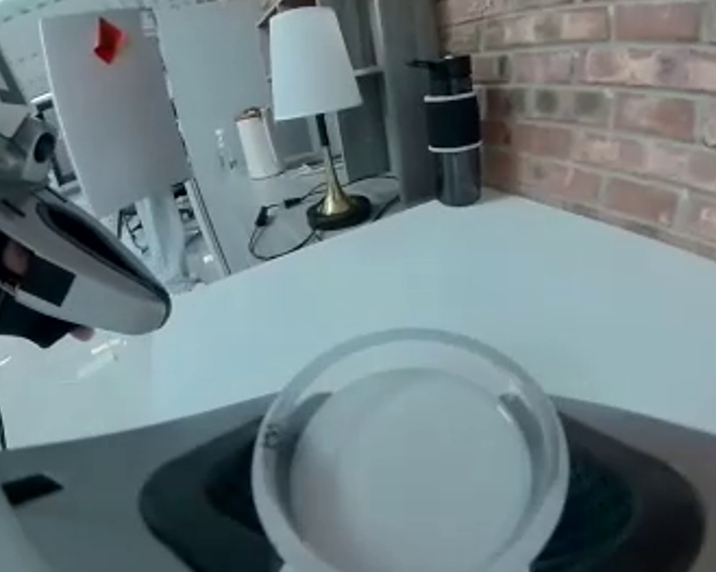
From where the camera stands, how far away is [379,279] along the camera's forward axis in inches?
15.90

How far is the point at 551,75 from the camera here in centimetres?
36.6

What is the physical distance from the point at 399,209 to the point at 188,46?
4.605ft

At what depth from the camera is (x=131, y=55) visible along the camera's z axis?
1092 millimetres

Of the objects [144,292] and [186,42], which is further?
[186,42]

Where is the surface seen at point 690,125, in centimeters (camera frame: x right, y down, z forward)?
(37.7, -17.5, 23.2)

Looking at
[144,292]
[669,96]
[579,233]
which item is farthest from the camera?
[579,233]

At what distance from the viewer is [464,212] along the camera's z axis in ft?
1.696

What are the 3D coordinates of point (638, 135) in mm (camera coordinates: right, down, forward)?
(353, -183, 297)

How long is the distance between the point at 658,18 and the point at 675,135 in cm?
14.5

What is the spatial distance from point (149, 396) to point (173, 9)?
1679 mm

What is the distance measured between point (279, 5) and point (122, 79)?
82.9cm

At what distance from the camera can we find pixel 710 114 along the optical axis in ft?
0.676

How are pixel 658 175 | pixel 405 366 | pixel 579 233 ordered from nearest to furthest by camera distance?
pixel 405 366 → pixel 658 175 → pixel 579 233

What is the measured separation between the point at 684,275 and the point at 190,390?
1.775ft

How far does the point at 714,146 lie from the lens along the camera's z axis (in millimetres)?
218

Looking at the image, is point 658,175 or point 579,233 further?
point 579,233

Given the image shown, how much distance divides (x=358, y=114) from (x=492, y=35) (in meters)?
0.402

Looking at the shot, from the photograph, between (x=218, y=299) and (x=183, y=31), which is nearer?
(x=218, y=299)

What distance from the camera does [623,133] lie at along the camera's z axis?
0.316m

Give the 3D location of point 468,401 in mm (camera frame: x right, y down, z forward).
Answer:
(31, 34, 92)

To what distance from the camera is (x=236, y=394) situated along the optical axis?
292 millimetres

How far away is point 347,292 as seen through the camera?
1.292ft
